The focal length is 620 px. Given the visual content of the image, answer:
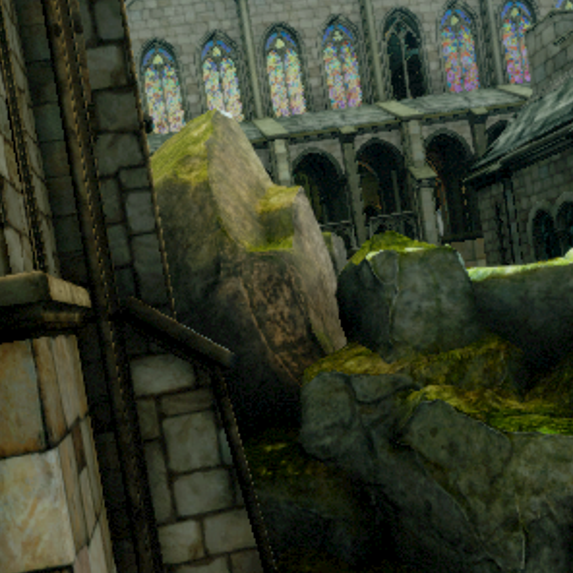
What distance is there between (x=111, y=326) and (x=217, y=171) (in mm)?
4935

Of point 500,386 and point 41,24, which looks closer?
point 41,24

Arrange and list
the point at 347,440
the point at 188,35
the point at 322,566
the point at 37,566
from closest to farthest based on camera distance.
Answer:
the point at 37,566 → the point at 322,566 → the point at 347,440 → the point at 188,35

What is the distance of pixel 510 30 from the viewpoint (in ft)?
139

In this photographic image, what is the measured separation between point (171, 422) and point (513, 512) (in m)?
2.77

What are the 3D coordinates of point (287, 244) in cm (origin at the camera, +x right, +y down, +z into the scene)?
(-3, -54, 874)

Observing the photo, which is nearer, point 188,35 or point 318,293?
point 318,293

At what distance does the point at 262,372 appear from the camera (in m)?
7.93

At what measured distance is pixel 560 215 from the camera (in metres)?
16.2

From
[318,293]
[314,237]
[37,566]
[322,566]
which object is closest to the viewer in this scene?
[37,566]

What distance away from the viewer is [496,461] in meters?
5.16

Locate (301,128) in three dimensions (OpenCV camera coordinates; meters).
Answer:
(0.48, -6.94, 28.84)

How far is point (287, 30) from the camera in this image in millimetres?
31556

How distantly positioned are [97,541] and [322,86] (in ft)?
98.7

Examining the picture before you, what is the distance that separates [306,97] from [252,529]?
94.9 ft

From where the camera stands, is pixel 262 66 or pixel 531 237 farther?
pixel 262 66

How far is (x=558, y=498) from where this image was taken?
4906 millimetres

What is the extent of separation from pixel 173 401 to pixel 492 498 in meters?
2.69

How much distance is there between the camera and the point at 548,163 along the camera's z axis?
16331 millimetres

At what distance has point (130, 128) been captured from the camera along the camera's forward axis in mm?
4951

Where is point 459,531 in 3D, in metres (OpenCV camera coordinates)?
(1.45, 2.09, 5.29)

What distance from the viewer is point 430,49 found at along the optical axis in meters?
32.8

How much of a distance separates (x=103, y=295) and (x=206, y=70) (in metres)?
42.0
